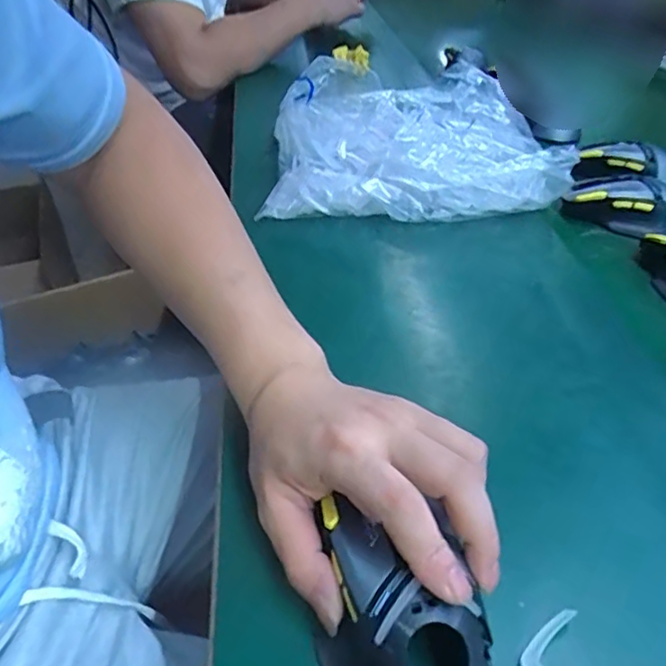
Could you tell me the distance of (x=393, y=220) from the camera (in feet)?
1.843

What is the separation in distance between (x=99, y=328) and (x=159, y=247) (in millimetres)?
747

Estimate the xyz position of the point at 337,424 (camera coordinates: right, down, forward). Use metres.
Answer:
(0.002, 0.045, 0.285)

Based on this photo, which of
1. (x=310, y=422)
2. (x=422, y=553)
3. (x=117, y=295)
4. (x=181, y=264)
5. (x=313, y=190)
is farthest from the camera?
(x=117, y=295)

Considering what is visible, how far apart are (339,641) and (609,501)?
0.561 feet

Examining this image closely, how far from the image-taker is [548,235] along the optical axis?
1.736 feet

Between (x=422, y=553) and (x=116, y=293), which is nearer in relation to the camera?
(x=422, y=553)

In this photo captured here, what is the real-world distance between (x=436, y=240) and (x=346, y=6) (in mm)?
772

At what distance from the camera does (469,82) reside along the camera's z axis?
2.285 ft

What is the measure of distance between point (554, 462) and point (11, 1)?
15.54 inches

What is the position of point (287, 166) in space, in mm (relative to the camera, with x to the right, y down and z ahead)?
(-49, -180, 627)

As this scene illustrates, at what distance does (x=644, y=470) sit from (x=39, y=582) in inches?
14.61

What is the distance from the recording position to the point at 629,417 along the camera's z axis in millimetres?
366

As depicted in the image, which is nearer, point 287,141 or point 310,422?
point 310,422

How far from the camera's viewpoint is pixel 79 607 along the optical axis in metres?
0.367

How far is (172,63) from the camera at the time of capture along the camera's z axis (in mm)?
946

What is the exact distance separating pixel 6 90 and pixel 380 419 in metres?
0.261

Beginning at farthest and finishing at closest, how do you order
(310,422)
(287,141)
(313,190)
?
1. (287,141)
2. (313,190)
3. (310,422)

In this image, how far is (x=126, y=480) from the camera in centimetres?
44.8

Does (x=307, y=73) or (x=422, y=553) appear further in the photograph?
(x=307, y=73)

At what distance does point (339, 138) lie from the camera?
64.6cm

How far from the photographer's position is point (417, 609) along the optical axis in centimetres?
24.1

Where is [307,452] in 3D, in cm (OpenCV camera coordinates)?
(-1.2, 5.8, 28.0)
